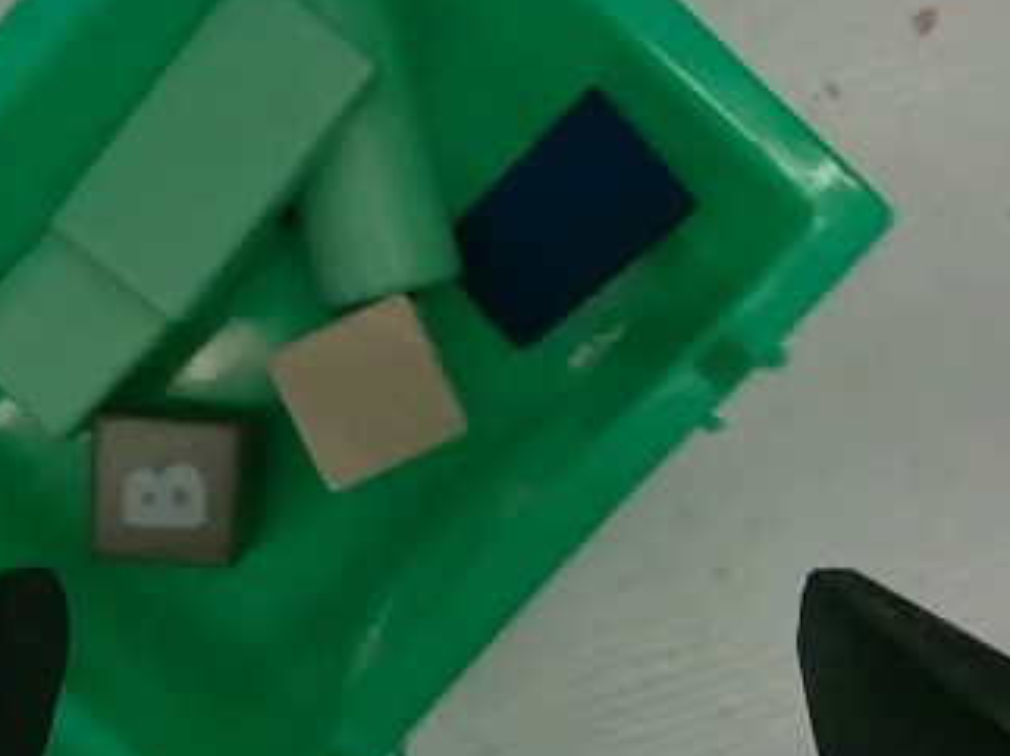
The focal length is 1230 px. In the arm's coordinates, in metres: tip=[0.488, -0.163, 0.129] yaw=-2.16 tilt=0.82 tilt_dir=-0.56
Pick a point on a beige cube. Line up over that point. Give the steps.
Beige cube: pixel (374, 403)
Going straight down, the gripper lands at: (439, 598)
Gap right in the image ≈ -0.014 m
Gap up in the image ≈ 0.032 m
Image right, in the arm's axes = (cos(yaw), sin(yaw)) = (cos(-2.16), sin(-2.16)) = (-0.556, -0.831)
Image up, in the arm's axes = (-sin(yaw), cos(yaw)) = (0.831, -0.556)
Move = gap right · image right + gap up · image up = -0.014 · (-0.556, -0.831) + 0.032 · (0.831, -0.556) = (0.034, -0.006) m
Target = tip + move = (0.488, -0.163) + (0.034, -0.006) = (0.522, -0.169) m
Length of the move = √(0.034² + (-0.006)²) = 0.035 m
Lined up before moving (within 0.02 m)? 0.035 ≥ 0.02, so no
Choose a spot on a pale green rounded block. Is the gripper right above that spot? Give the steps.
Pale green rounded block: pixel (374, 221)
Going straight down, the gripper lands at: (439, 598)
Gap right in the image ≈ -0.014 m
Gap up in the image ≈ 0.064 m
Image right, in the arm's axes = (cos(yaw), sin(yaw)) = (cos(-2.16), sin(-2.16)) = (-0.556, -0.831)
Image up, in the arm's axes = (-sin(yaw), cos(yaw)) = (0.831, -0.556)
Move = gap right · image right + gap up · image up = -0.014 · (-0.556, -0.831) + 0.064 · (0.831, -0.556) = (0.061, -0.024) m
Target = tip + move = (0.488, -0.163) + (0.061, -0.024) = (0.549, -0.187) m
Length of the move = √(0.061² + (-0.024)²) = 0.066 m
Lined up (within 0.02 m)? 0.066 ≥ 0.02, so no
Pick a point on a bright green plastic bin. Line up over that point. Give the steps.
Bright green plastic bin: pixel (233, 701)
Going straight down, the gripper lands at: (439, 598)
Gap right in the image ≈ -0.047 m
Gap up in the image ≈ -0.031 m
Image right, in the arm's axes = (cos(yaw), sin(yaw)) = (cos(-2.16), sin(-2.16)) = (-0.556, -0.831)
Image up, in the arm's axes = (-sin(yaw), cos(yaw)) = (0.831, -0.556)
Move = gap right · image right + gap up · image up = -0.047 · (-0.556, -0.831) + (-0.031) · (0.831, -0.556) = (0.000, 0.056) m
Target = tip + move = (0.488, -0.163) + (0.000, 0.056) = (0.488, -0.107) m
Length of the move = √(0.000² + 0.056²) = 0.056 m
Lined up before moving (within 0.02 m)? 0.056 ≥ 0.02, so no
